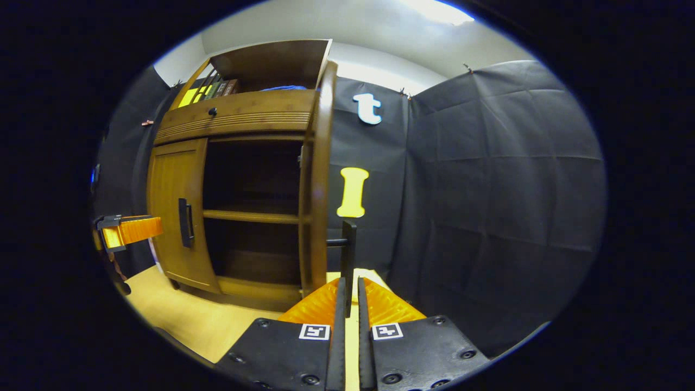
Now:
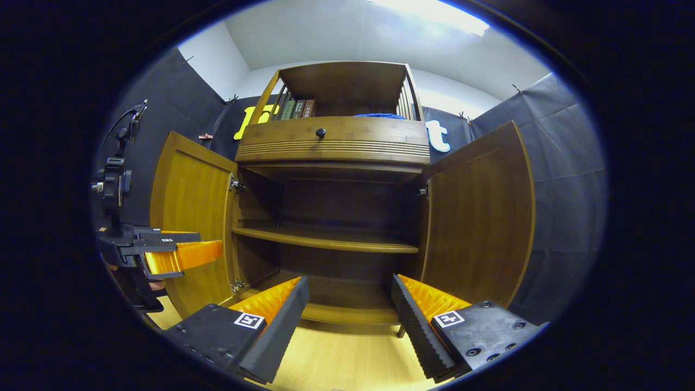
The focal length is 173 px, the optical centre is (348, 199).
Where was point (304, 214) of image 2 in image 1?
[222, 191]
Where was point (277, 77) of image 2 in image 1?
[207, 62]
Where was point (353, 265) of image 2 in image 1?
[270, 240]
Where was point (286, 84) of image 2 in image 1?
[215, 68]
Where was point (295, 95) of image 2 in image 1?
[224, 76]
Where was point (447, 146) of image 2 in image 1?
[378, 119]
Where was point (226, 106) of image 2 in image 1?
[170, 92]
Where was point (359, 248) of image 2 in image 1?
[237, 218]
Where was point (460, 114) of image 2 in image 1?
[401, 90]
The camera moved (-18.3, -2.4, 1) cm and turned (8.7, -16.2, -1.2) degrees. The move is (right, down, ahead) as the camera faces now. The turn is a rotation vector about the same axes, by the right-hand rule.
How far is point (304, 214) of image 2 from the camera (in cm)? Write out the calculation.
Same point in image 1: (222, 191)
Lens distortion: too large to triangulate
Estimated depth ~ 80.5 cm
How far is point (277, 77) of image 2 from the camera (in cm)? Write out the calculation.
Same point in image 1: (207, 62)
Lens distortion: too large to triangulate
Estimated depth ~ 56.0 cm
